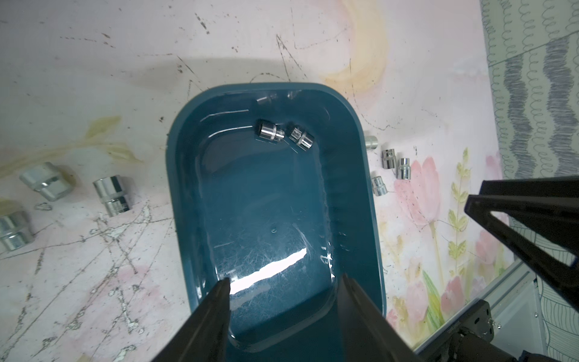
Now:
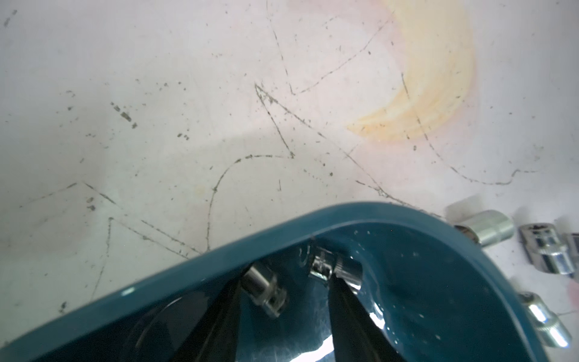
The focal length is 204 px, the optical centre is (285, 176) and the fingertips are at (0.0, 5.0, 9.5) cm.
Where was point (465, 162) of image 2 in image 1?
[368, 113]
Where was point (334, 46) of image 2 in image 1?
[320, 30]
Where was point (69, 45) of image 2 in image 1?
out of view
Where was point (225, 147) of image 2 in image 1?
[256, 64]
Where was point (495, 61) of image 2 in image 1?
[393, 69]
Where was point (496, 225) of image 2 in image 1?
[371, 141]
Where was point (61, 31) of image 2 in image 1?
out of view
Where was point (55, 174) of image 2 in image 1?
[159, 44]
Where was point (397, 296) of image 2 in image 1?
[325, 155]
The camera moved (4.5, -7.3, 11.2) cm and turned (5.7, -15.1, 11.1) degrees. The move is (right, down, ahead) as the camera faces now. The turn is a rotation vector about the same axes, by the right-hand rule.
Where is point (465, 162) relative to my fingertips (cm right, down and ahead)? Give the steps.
Same point in image 1: (368, 113)
Lens distortion: small, but non-square pixels can throw off triangulation
Estimated depth ≈ 14.0 cm
Right of the camera = (x - centre x) × depth / focal length = (465 - 285) × 14.0 / 204 = 12.4 cm
Down from the camera = (y - centre y) × depth / focal length = (162 - 176) × 14.0 / 204 = -1.0 cm
From the fingertips = (right, down, depth) - fingertips = (12.4, -1.0, 14.0) - (0.0, 5.0, 9.5) = (12.4, -6.0, 4.5) cm
If I closed now, would that point be between the fingertips? no
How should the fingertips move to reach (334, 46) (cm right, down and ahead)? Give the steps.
Same point in image 1: (320, 30)
Lens distortion: small, but non-square pixels can throw off triangulation
Estimated depth ≈ 14.1 cm
Right of the camera ≈ 3.4 cm
Down from the camera ≈ -8.4 cm
From the fingertips = (right, down, depth) - fingertips = (3.4, -8.4, 14.1) - (0.0, 5.0, 9.5) = (3.4, -13.4, 4.6) cm
If I closed now, would that point be between the fingertips? no
